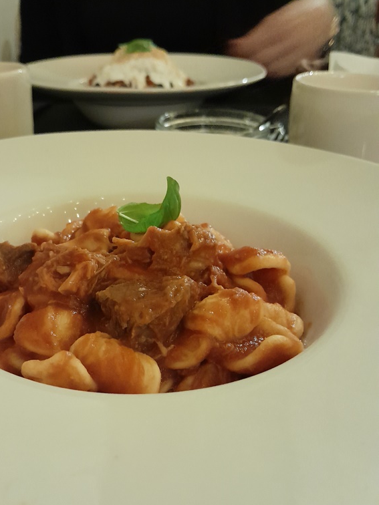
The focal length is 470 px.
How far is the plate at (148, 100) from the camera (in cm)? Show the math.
Endpoints: (28, 75), (266, 75)
Physical size ≈ 27.8 cm
Size in the image = 266 - 28 = 238 px
Distance = focal length * physical size / size in the image = 470 * 27.8 / 238 = 54.9 cm
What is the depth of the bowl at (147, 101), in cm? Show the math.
Endpoints: (30, 82), (264, 77)
Physical size ≈ 27.4 cm
Size in the image = sqrt((264 - 30)^2 + (82 - 77)^2) = 234 px
Distance = focal length * physical size / size in the image = 470 * 27.4 / 234 = 55.0 cm
